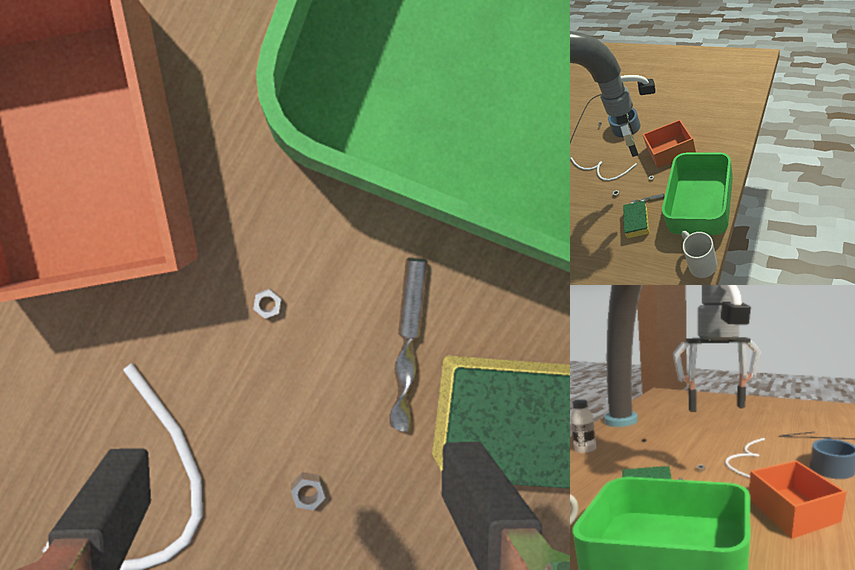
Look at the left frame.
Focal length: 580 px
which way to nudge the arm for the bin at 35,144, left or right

Left.

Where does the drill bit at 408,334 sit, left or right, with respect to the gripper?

Right.

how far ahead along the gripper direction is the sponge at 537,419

Approximately 12.8 centimetres.

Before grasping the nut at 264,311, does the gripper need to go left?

Yes.

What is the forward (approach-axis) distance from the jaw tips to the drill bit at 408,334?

Approximately 14.6 centimetres.

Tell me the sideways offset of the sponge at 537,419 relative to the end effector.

11.7 centimetres right.

